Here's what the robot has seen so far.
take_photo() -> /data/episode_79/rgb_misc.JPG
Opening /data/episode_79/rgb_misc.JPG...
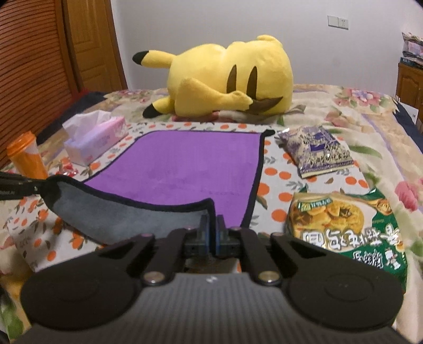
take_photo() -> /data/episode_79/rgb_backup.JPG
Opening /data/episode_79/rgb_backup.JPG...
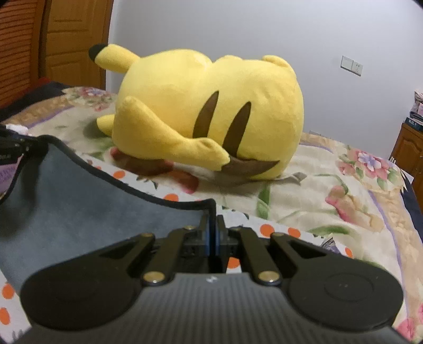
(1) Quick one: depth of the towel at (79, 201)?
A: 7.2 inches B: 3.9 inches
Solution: A
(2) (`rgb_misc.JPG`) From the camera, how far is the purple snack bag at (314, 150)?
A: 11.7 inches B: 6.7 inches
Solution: A
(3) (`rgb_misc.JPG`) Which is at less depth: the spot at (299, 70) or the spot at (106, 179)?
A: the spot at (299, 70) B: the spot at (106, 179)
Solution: B
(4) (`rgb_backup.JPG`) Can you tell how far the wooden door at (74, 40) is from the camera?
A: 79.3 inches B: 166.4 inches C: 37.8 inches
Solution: C
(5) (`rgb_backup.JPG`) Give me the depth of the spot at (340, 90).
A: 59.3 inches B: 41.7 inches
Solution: B
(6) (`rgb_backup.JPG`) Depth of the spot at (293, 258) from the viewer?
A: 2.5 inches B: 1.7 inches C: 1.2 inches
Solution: A
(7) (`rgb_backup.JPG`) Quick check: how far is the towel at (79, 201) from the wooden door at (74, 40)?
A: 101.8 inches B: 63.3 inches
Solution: B
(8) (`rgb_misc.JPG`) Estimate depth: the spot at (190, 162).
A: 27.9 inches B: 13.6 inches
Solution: B
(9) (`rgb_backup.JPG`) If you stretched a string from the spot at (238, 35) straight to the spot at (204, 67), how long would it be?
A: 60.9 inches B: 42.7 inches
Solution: B
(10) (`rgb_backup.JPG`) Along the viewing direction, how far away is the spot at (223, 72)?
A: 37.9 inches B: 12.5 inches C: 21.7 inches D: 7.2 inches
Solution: B
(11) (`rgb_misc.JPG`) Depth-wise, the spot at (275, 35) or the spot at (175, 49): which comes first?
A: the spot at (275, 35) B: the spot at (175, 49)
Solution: A
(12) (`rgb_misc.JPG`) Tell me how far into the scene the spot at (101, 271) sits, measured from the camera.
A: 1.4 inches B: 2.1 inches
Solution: B
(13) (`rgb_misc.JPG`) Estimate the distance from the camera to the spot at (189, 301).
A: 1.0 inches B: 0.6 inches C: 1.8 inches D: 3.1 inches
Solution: C
